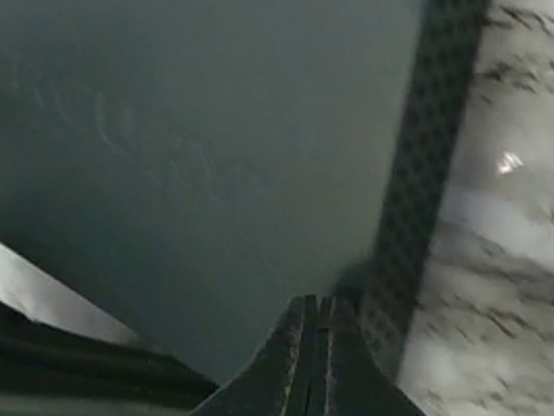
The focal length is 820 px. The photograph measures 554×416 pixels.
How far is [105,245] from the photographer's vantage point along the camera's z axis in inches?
7.56

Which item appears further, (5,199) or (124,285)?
(5,199)

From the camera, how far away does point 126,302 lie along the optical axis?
0.194 metres

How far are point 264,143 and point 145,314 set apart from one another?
0.061 m

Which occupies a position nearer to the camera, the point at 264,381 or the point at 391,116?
the point at 264,381

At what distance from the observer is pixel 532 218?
0.148 meters

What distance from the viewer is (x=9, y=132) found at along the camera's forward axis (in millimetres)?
203

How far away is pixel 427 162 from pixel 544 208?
23 mm

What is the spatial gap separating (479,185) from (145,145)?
6.8cm

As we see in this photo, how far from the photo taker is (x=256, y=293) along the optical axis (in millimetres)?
165

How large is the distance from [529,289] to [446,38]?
52 mm

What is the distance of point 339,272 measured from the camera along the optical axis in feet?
0.488

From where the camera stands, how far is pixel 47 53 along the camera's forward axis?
183mm

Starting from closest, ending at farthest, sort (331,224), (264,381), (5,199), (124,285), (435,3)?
(264,381)
(435,3)
(331,224)
(124,285)
(5,199)

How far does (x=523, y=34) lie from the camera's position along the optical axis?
13.9cm

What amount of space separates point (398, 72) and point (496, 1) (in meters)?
0.027

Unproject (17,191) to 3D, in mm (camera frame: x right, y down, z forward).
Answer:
(-63, -4, 208)

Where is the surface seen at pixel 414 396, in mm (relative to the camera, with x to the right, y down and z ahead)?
(31, 42, 179)

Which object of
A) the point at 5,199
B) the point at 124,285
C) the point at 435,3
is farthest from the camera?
the point at 5,199

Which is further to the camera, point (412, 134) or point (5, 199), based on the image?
point (5, 199)

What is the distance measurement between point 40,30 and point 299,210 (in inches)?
2.95

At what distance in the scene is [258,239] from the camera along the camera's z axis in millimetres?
159

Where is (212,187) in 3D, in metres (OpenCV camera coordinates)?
(-0.012, -0.004, 0.163)
